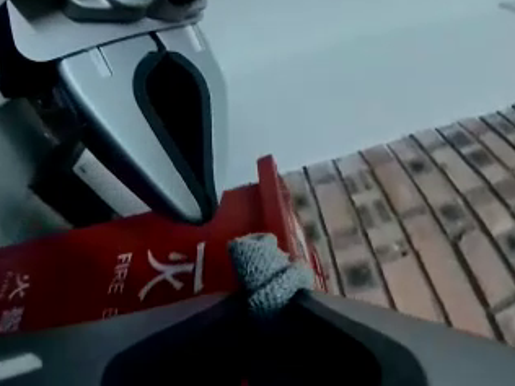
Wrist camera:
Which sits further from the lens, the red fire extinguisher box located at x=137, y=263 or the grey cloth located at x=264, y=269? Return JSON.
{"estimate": "red fire extinguisher box"}
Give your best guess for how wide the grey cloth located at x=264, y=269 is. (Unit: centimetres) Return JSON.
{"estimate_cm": 2.7}
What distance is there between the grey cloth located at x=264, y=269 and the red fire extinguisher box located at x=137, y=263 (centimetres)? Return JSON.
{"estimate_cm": 15.7}
